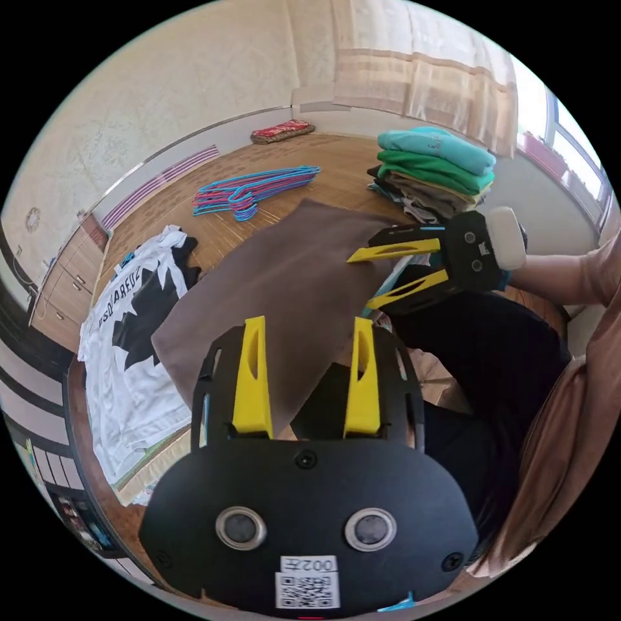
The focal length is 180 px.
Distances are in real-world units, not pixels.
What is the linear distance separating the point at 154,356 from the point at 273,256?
0.32 m

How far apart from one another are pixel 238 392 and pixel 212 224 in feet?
2.05

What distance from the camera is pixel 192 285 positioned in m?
0.36

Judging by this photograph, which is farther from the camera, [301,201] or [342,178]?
[342,178]

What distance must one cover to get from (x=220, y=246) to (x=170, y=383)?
351mm

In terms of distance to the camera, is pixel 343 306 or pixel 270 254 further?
pixel 270 254

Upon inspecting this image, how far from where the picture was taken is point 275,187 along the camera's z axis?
1.660 feet

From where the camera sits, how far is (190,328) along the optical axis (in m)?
0.26

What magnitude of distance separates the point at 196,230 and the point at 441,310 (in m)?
0.72

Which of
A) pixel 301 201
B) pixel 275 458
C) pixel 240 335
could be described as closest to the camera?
pixel 275 458

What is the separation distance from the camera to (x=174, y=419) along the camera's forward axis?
0.744 feet

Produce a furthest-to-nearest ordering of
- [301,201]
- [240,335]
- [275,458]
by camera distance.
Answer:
[301,201], [240,335], [275,458]

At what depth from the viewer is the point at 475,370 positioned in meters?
0.23

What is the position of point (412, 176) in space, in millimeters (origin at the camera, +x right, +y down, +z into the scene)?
(244, -344, 337)

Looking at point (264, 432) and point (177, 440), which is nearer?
point (264, 432)

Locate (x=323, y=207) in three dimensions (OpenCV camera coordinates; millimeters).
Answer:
(22, -256, 389)

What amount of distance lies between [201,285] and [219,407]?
0.30 metres

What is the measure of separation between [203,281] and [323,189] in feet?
1.63

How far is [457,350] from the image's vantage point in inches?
10.74

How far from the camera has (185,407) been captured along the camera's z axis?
9.43 inches

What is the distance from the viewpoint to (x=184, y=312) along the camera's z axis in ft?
0.90

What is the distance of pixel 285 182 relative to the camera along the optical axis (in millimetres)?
507

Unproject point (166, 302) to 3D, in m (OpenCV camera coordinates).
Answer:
(-0.341, -0.031, 0.342)
